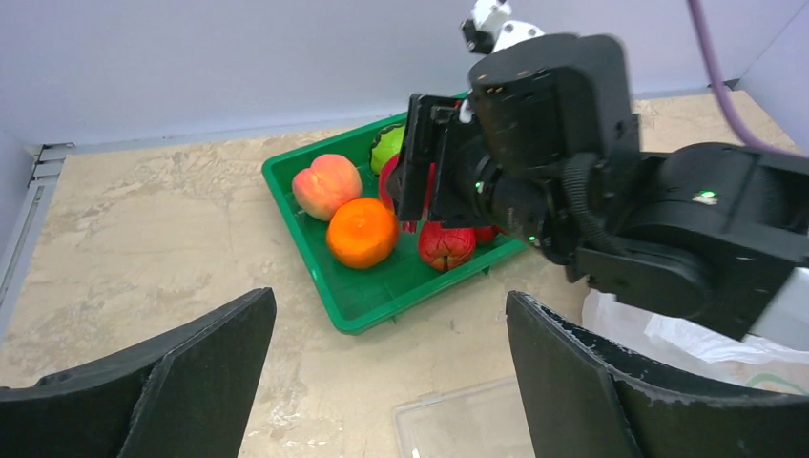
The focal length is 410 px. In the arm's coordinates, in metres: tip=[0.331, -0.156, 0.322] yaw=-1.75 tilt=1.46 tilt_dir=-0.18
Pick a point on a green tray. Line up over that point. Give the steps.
Green tray: at (366, 296)
Spot straight below the gripper: (389, 438)
Offset right in the picture ≈ -0.030 m
Offset up in the picture ≈ 0.147 m
Picture right, in the arm's axes = (cos(yaw), sin(yaw)) = (cos(-1.75), sin(-1.75)) = (-0.178, -0.984)
Picture up, in the arm's axes = (-sin(yaw), cos(yaw)) = (0.984, -0.178)
Move = offset right · picture right + offset up · picture up = -0.030 · (-0.178, -0.984) + 0.147 · (0.984, -0.178) = (0.150, 0.003) m
Target = tip + move = (0.331, -0.156) + (0.150, 0.003) = (0.481, -0.153) m
Distance to move = √(0.150² + 0.003²) = 0.150 m
Lined up to begin with (within 0.02 m)? 0.150 ≥ 0.02, so no
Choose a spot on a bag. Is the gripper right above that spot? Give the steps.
Bag: at (754, 363)
Spot straight below the gripper: (389, 438)
Offset right in the picture ≈ 0.259 m
Offset up in the picture ≈ 0.026 m
Picture right, in the arm's axes = (cos(yaw), sin(yaw)) = (cos(-1.75), sin(-1.75)) = (-0.178, -0.984)
Picture up, in the arm's axes = (-sin(yaw), cos(yaw)) = (0.984, -0.178)
Move = offset right · picture right + offset up · picture up = 0.259 · (-0.178, -0.984) + 0.026 · (0.984, -0.178) = (-0.021, -0.259) m
Target = tip + move = (0.331, -0.156) + (-0.021, -0.259) = (0.310, -0.415) m
Distance to move = √((-0.021)² + (-0.259)²) = 0.260 m
Lined up (within 0.02 m)? 0.260 ≥ 0.02, so no
